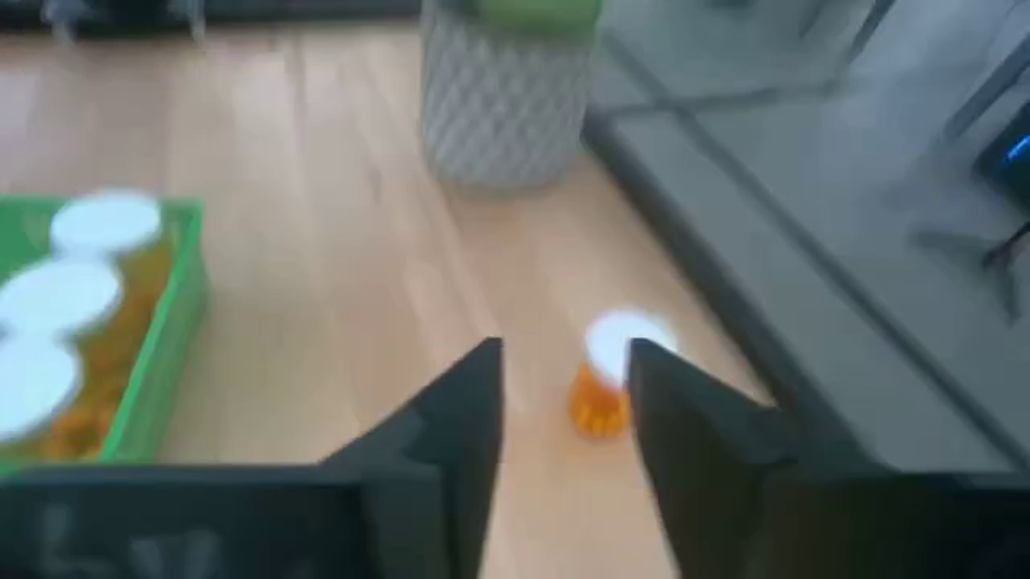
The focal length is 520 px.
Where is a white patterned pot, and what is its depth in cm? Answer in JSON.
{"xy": [506, 81], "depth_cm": 34.1}
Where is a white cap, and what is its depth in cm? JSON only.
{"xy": [623, 324], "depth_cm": 26.8}
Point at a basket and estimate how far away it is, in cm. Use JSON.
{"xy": [134, 436], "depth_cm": 22.3}
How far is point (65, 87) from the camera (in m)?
0.429
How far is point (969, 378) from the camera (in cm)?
160.7
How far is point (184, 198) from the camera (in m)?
0.368
